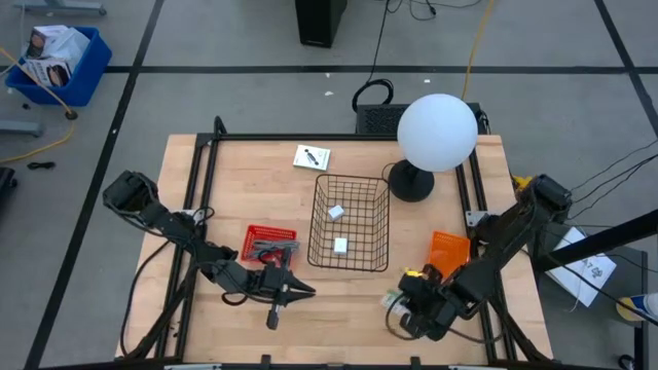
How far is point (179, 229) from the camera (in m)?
0.698
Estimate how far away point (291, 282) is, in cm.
74.8
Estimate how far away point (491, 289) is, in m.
0.625
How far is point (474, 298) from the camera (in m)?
0.633
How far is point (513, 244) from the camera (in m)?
0.627
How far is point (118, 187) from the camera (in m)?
0.669
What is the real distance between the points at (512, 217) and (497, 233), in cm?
9.9
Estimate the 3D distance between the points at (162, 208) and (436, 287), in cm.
61.2
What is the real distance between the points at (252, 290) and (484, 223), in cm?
63.1
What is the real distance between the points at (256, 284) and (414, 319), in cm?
36.5
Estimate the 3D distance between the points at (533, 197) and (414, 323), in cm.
36.5
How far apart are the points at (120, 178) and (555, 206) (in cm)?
89.2
